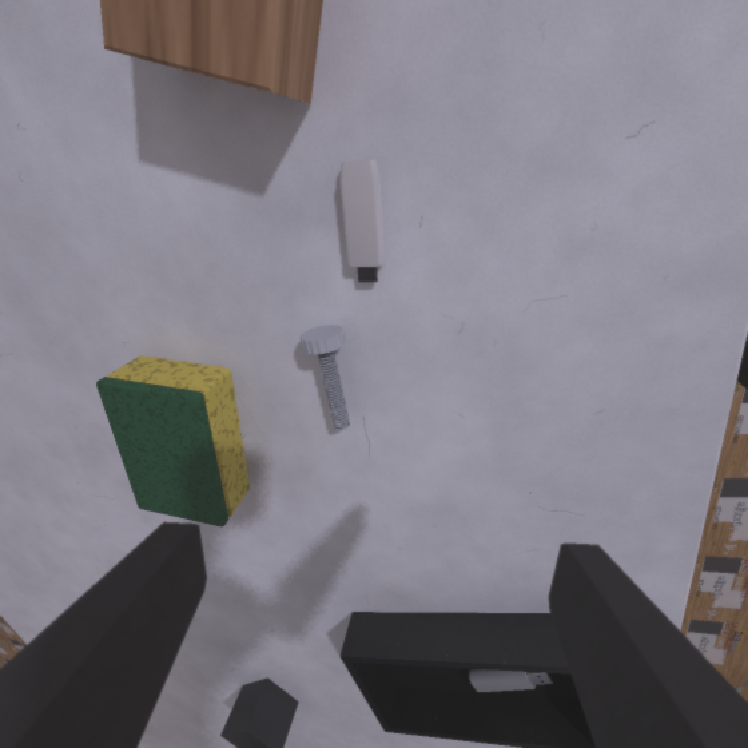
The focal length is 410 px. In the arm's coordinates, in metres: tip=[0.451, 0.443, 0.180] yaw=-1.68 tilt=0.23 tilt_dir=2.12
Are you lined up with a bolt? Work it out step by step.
Bolt: pixel (323, 345)
Spot straight below the gripper: (432, 344)
Error right in the image ~ -0.044 m
Error up in the image ~ 0.002 m
Image right, in the arm's axes = (cos(yaw), sin(yaw)) = (cos(-1.68), sin(-1.68)) = (-0.109, -0.994)
Image up, in the arm's axes = (-sin(yaw), cos(yaw)) = (0.994, -0.109)
Move = error right * image right + error up * image up = -0.044 * (-0.109, -0.994) + 0.002 * (0.994, -0.109) = (0.007, 0.044) m
New position = tip + move = (0.451, 0.443) + (0.007, 0.044) = (0.458, 0.487) m
Length of the move = sqrt(0.007**2 + 0.044**2) = 0.045 m
Lined up (within 0.02 m)? 0.045 >= 0.02, so no
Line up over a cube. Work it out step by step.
Cube: pixel (261, 716)
Spot straight below the gripper: (432, 344)
Error right in the image ~ -0.109 m
Error up in the image ~ -0.345 m
Image right, in the arm's axes = (cos(yaw), sin(yaw)) = (cos(-1.68), sin(-1.68)) = (-0.109, -0.994)
Image up, in the arm's axes = (-sin(yaw), cos(yaw)) = (0.994, -0.109)
Move = error right * image right + error up * image up = -0.109 * (-0.109, -0.994) + (-0.345) * (0.994, -0.109) = (-0.331, 0.146) m
New position = tip + move = (0.451, 0.443) + (-0.331, 0.146) = (0.120, 0.589) m
Length of the move = sqrt((-0.331)**2 + 0.146**2) = 0.362 m
Lined up to begin with (within 0.02 m)? 0.362 >= 0.02, so no
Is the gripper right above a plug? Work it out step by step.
Plug: pixel (362, 218)
Spot straight below the gripper: (432, 344)
Error right in the image ~ -0.030 m
Error up in the image ~ 0.052 m
Image right, in the arm's axes = (cos(yaw), sin(yaw)) = (cos(-1.68), sin(-1.68)) = (-0.109, -0.994)
Image up, in the arm's axes = (-sin(yaw), cos(yaw)) = (0.994, -0.109)
Move = error right * image right + error up * image up = -0.030 * (-0.109, -0.994) + 0.052 * (0.994, -0.109) = (0.055, 0.024) m
New position = tip + move = (0.451, 0.443) + (0.055, 0.024) = (0.506, 0.467) m
Length of the move = sqrt(0.055**2 + 0.024**2) = 0.060 m
Lined up (within 0.02 m)? 0.060 >= 0.02, so no
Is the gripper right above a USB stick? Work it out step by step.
USB stick: pixel (506, 680)
Spot straight below the gripper: (432, 344)
Error right in the image ~ 0.070 m
Error up in the image ~ -0.222 m
Image right, in the arm's axes = (cos(yaw), sin(yaw)) = (cos(-1.68), sin(-1.68)) = (-0.109, -0.994)
Image up, in the arm's axes = (-sin(yaw), cos(yaw)) = (0.994, -0.109)
Move = error right * image right + error up * image up = 0.070 * (-0.109, -0.994) + (-0.222) * (0.994, -0.109) = (-0.228, -0.045) m
New position = tip + move = (0.451, 0.443) + (-0.228, -0.045) = (0.223, 0.398) m
Length of the move = sqrt((-0.228)**2 + (-0.045)**2) = 0.232 m
Lined up (within 0.02 m)? 0.232 >= 0.02, so no
